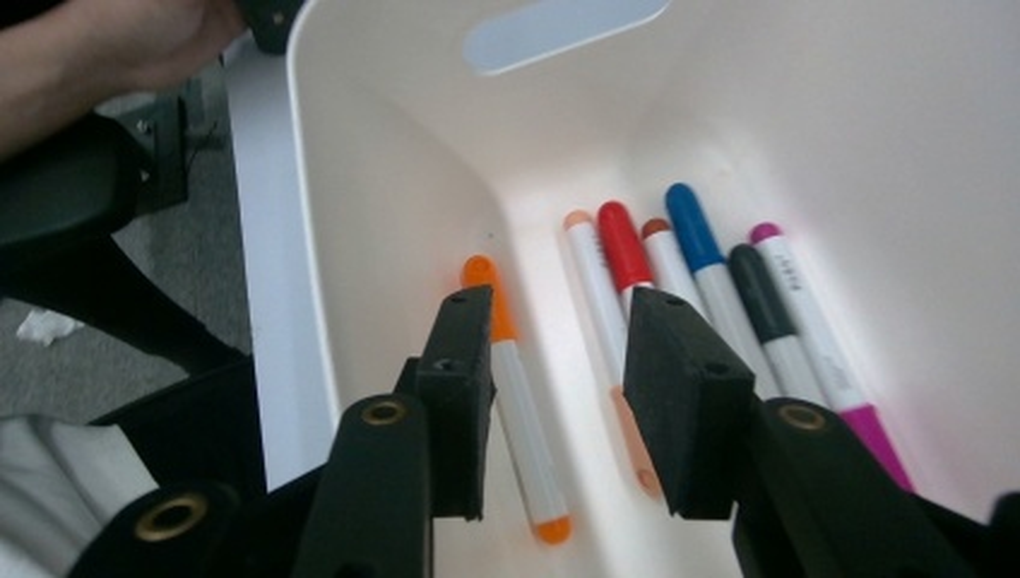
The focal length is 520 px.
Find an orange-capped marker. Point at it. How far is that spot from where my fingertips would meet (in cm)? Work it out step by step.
Where the fingertips would meet: pixel (551, 319), depth: about 11.2 cm
Orange-capped marker: pixel (516, 403), depth: about 23.0 cm
Forward = object depth - fingertip depth = 23.0 - 11.2 = 11.8 cm
Right of the fingertips: about -0.6 cm
Down from the fingertips: about 4.4 cm
Straight-line distance = sqrt(forward^2 + right^2 + down^2) = sqrt(11.8^2 + (-0.6)^2 + 4.4^2) = 12.6 cm
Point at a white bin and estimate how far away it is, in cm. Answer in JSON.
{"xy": [826, 111], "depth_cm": 20.4}
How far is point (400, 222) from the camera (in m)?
0.20
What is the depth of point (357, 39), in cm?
16.8
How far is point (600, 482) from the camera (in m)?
0.23
